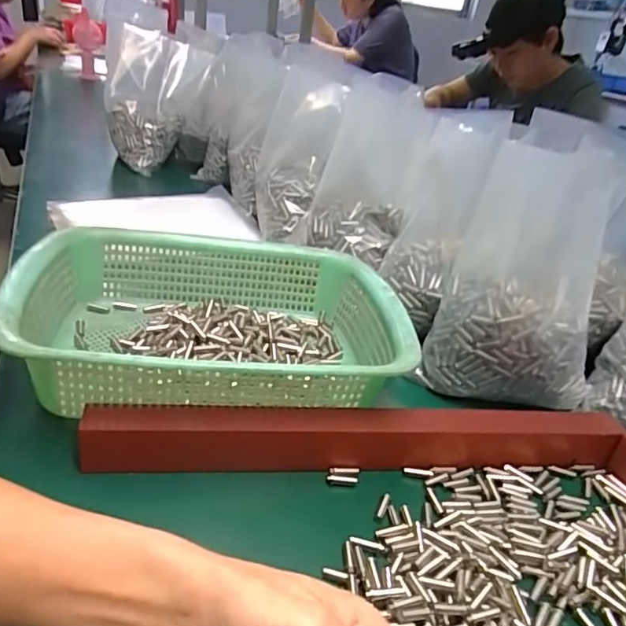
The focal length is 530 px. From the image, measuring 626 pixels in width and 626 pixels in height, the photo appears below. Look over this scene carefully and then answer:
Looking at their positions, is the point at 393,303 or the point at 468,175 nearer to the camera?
the point at 393,303

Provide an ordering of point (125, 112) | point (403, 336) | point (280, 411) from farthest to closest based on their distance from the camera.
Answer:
point (125, 112) → point (403, 336) → point (280, 411)

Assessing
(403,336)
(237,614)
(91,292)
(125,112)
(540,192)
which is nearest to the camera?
(237,614)

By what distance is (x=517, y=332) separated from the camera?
0.431 m

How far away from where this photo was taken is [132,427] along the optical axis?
0.335m

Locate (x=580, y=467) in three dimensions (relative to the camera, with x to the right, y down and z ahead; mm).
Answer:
(210, 121, 421)

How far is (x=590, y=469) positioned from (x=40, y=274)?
0.456 m

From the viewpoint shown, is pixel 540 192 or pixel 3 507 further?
pixel 540 192

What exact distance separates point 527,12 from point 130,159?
40.32 inches

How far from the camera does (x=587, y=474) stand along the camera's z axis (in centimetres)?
41.8

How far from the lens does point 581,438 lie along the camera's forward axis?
413mm

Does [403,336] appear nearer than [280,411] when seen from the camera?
No

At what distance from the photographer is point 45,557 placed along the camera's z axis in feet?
0.769

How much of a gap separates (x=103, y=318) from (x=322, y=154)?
0.378 meters

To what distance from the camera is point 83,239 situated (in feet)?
1.582

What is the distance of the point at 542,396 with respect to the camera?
0.468 meters

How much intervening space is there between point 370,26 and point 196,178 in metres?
1.689

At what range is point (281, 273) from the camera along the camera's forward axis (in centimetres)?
54.2

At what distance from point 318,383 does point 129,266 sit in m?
0.360

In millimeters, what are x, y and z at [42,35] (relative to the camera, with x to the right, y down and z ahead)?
(-1015, -1040, 2007)

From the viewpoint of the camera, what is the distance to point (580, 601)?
0.315 metres

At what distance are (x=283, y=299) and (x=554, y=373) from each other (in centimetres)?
26.3

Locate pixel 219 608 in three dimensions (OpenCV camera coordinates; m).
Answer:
(-0.037, 0.118, 0.210)
